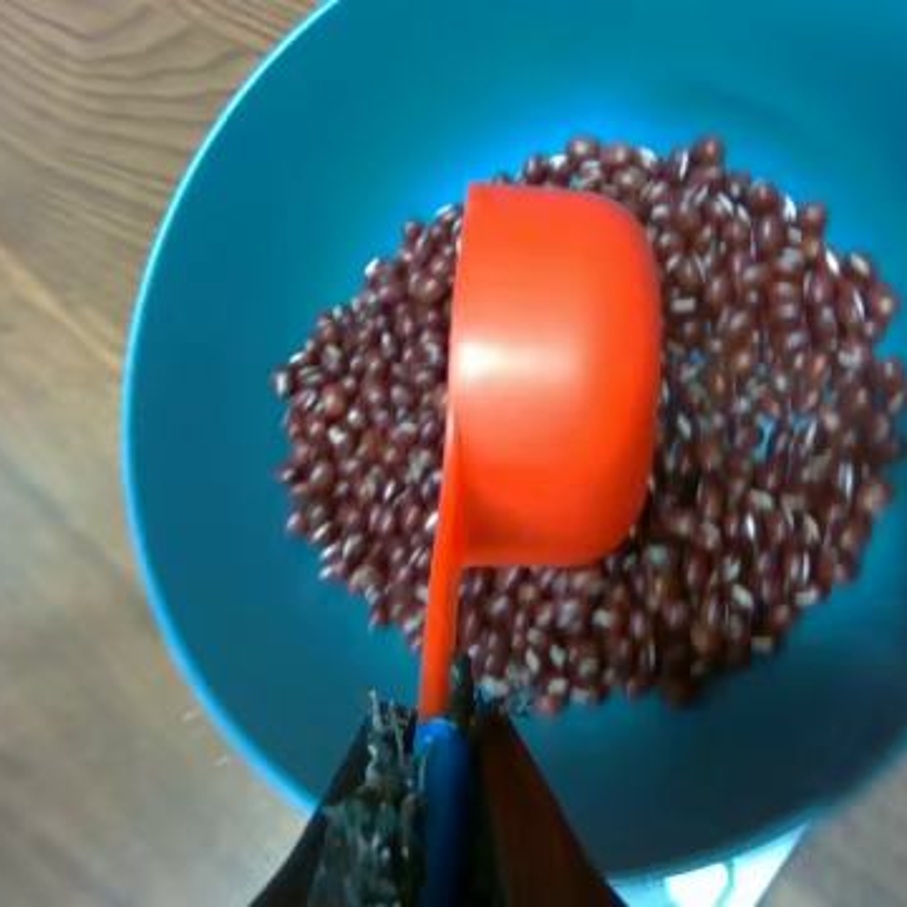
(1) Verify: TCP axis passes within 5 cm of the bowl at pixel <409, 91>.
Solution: no
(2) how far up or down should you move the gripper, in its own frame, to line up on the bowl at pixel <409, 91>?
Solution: up 6.8 cm
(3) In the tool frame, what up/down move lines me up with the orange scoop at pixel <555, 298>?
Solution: up 4.4 cm
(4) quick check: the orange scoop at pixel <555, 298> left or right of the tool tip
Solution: right
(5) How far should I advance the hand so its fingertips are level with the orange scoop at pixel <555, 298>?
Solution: 3.7 cm
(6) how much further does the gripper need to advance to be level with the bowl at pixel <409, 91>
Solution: 12.4 cm
